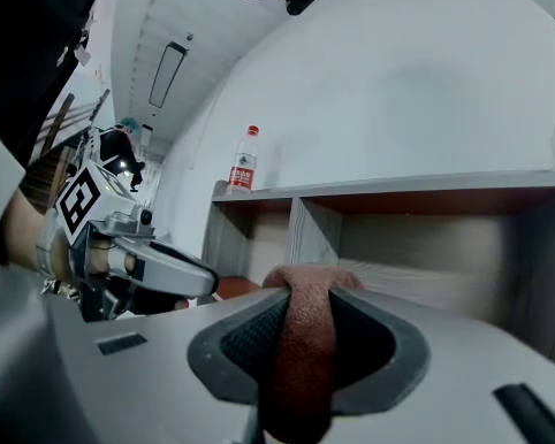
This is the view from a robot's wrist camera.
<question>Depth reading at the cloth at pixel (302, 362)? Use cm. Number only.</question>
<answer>8.9</answer>
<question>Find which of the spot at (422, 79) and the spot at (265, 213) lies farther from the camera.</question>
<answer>spot at (265, 213)</answer>
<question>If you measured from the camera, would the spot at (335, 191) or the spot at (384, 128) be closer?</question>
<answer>spot at (335, 191)</answer>
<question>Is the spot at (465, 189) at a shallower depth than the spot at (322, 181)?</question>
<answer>yep</answer>
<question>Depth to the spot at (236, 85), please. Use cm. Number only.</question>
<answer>107.1</answer>
